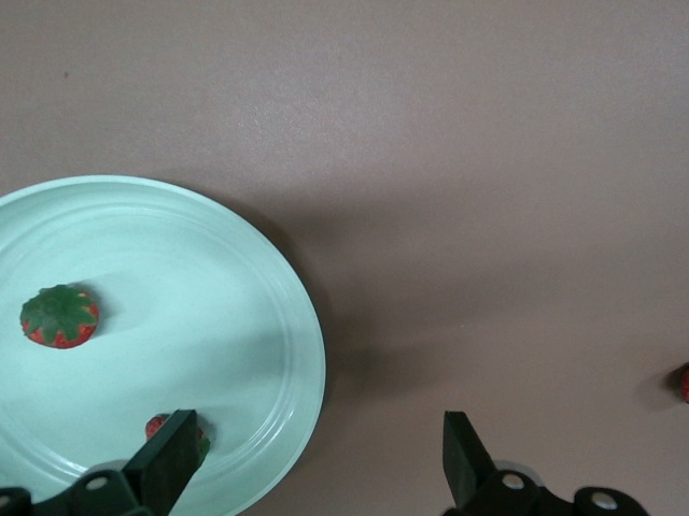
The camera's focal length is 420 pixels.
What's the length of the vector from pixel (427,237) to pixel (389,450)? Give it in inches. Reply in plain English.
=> A straight line from pixel (427,237) to pixel (389,450) would be 5.4 in long.
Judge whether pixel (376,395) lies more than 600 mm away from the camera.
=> no
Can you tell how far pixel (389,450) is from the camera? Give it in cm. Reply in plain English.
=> The range from the camera to pixel (389,450) is 26.2 cm.
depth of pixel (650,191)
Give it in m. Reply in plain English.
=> Along the camera's viewing axis, pixel (650,191) is 0.248 m out.
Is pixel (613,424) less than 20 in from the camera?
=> yes
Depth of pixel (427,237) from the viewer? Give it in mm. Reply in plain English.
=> Pixel (427,237) sits 238 mm from the camera.
